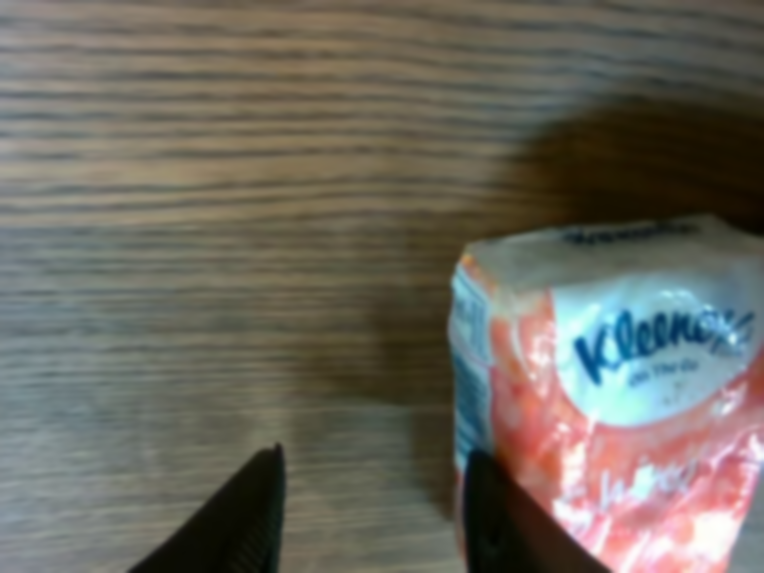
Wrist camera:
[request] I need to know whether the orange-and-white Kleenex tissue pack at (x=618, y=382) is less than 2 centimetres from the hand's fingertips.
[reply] no
